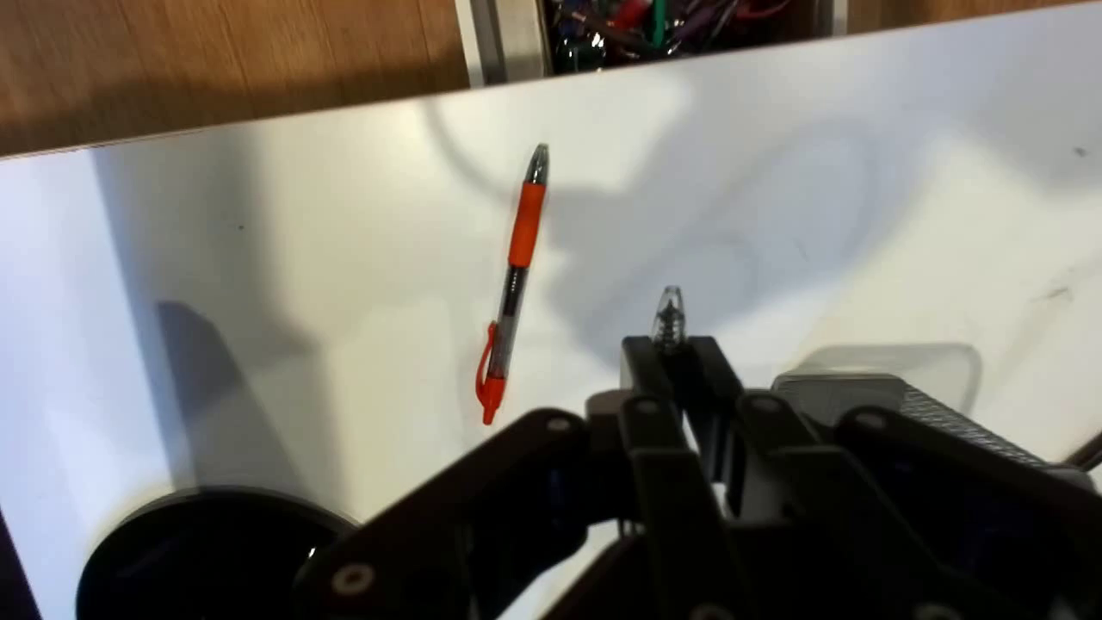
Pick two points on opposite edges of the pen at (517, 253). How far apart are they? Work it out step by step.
True size ≈ 13.7 cm
Opposite edges: (483, 418), (540, 144)
Size in pixels = √((540 - 483)² + (418 - 144)²) = 280 px
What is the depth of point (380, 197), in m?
0.282
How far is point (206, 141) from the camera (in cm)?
27.0
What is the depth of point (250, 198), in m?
0.279
